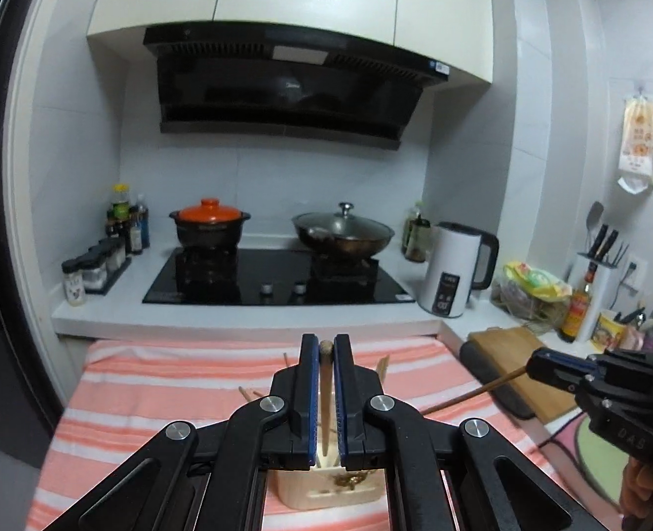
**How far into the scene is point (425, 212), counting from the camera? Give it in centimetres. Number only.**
125.6

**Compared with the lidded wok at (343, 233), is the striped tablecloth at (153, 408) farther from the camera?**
no

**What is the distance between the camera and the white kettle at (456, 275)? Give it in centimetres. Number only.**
74.3

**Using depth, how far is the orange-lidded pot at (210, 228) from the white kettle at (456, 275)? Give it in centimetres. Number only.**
66.9

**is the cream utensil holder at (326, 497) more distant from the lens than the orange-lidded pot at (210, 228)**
no

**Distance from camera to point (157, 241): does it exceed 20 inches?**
yes

